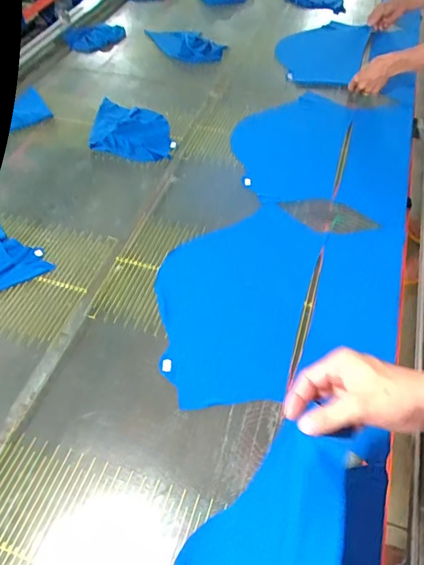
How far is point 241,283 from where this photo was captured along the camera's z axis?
0.846m

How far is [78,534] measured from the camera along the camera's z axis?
58.1 centimetres

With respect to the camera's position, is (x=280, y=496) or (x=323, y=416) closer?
(x=323, y=416)

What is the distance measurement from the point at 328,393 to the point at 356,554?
27.1 cm

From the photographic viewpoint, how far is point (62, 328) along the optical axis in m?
0.780

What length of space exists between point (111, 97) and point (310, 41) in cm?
70.0

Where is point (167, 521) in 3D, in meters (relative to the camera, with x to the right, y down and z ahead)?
(-0.059, 0.322, 0.586)

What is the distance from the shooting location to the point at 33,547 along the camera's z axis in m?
0.577

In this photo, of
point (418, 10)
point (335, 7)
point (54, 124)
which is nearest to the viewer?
point (54, 124)

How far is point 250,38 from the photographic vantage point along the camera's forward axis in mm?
1476

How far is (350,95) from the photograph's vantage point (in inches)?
47.40

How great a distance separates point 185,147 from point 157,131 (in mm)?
99

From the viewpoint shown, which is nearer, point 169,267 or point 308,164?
point 169,267

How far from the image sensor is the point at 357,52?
1492 millimetres

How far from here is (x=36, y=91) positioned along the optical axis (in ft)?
4.169

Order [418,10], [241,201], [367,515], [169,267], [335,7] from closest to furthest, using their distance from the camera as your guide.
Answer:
[367,515] → [169,267] → [241,201] → [418,10] → [335,7]

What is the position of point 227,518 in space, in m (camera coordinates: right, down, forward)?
(0.021, 0.315, 0.582)

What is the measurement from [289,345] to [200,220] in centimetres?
36.3

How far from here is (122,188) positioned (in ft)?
3.396

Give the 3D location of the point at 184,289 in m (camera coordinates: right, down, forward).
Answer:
(-0.051, 0.014, 0.821)

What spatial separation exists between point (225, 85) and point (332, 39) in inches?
17.51

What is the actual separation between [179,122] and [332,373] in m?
0.931
